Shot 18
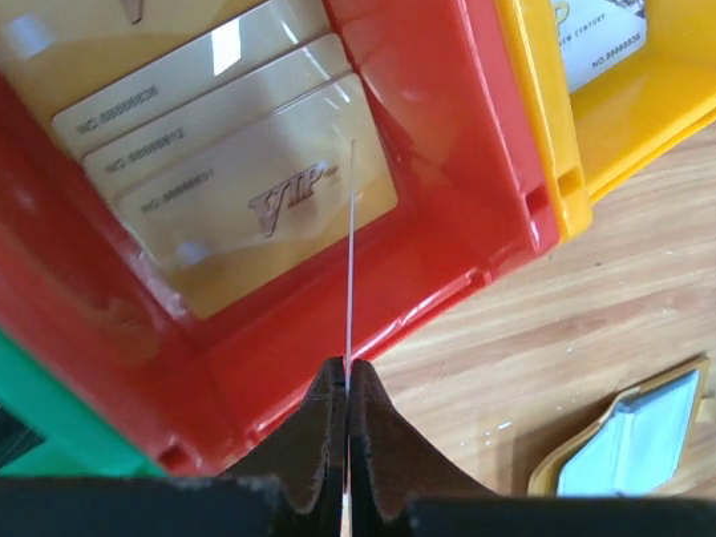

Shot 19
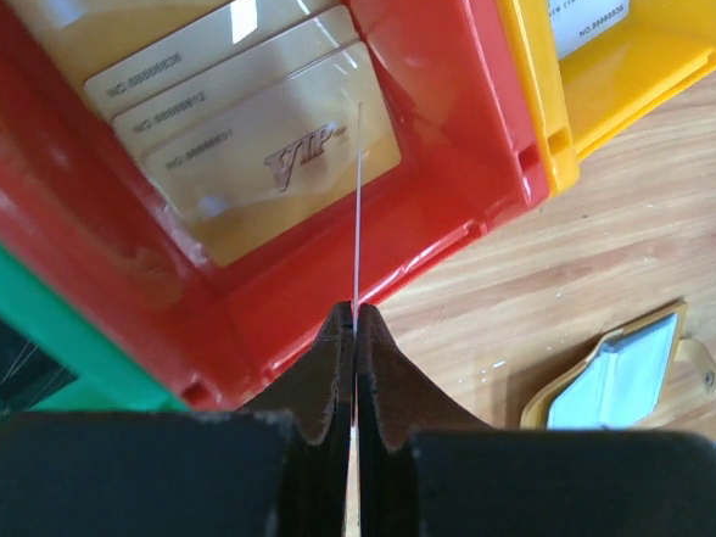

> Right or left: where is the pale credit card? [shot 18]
Left
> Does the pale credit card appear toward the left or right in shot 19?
Left
